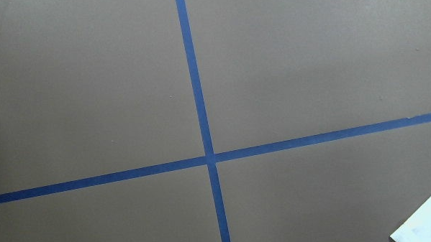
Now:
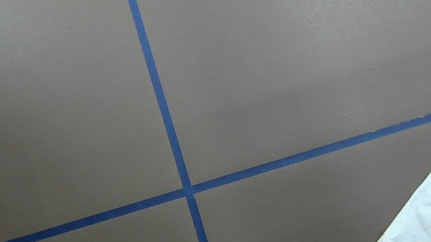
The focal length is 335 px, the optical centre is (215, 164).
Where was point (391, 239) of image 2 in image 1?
[411, 229]
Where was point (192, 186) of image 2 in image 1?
[215, 154]
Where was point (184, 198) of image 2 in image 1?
[205, 166]
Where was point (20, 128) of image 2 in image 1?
[44, 76]
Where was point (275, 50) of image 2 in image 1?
[317, 19]
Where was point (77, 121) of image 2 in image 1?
[103, 74]
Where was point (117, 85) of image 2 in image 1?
[147, 41]
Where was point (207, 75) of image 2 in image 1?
[242, 38]
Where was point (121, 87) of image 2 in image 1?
[151, 43]
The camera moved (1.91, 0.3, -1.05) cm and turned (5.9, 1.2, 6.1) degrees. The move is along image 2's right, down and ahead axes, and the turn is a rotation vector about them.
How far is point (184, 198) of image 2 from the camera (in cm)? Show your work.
In image 1: (205, 166)
Lens distortion: small
Corrected for the turn = (205, 166) rotated by (-5.9, -1.2, -6.1) degrees = (200, 202)
Shift in x = 200 - 184 = 16 px
Pixels from centre = 200 - 215 = -15 px
Depth = (focal length · move right - pixels from centre · move ahead) / shift = (335 · 1.91 - (-15) · (-1.05)) / 16 = (639.85 - 15.75) / 16 = 624.1 / 16 = 39.0 cm
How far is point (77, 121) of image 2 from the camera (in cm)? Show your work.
In image 1: (103, 74)
Lens distortion: small
Corrected for the turn = (103, 74) rotated by (-5.9, -1.2, -6.1) degrees = (90, 122)
Shift in x = 90 - 77 = 13 px
Pixels from centre = 90 - 215 = -125 px
Depth = (focal length · move right - pixels from centre · move ahead) / shift = (335 · 1.91 - (-125) · (-1.05)) / 13 = (639.85 - 131.25) / 13 = 508.6 / 13 = 39.1 cm
